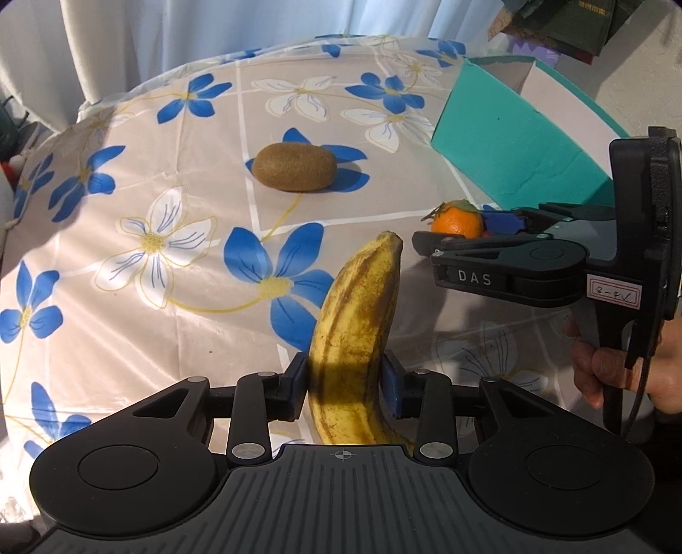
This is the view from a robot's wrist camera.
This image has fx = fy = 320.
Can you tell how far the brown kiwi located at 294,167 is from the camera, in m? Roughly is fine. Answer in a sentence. The distance from the camera to the brown kiwi located at 294,167 is 0.23 m.
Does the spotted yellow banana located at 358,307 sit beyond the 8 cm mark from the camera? yes
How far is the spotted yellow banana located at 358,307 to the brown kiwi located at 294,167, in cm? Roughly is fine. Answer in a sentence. The distance of the spotted yellow banana located at 358,307 from the brown kiwi located at 294,167 is about 15 cm.
